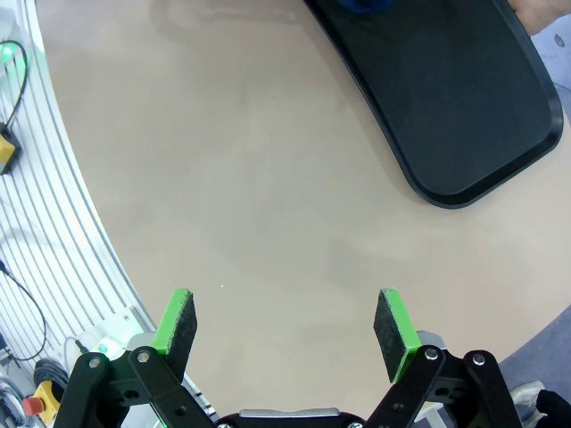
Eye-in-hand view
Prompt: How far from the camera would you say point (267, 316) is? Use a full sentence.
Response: In this image, the depth of point (267, 316) is roughly 13 inches.

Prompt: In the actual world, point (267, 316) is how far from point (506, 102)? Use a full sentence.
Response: The straight-line distance between point (267, 316) and point (506, 102) is 15 inches.

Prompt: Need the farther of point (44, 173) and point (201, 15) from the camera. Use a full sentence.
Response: Between point (44, 173) and point (201, 15), the more distant from the lens is point (44, 173).

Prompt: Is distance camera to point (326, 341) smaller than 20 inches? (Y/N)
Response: Y

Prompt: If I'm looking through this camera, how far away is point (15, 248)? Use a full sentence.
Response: The distance between the camera and point (15, 248) comes out to 19 inches.

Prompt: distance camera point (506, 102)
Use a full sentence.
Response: In this image, the depth of point (506, 102) is roughly 12 inches.

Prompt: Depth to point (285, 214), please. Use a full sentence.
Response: Point (285, 214) sits 13 inches from the camera.

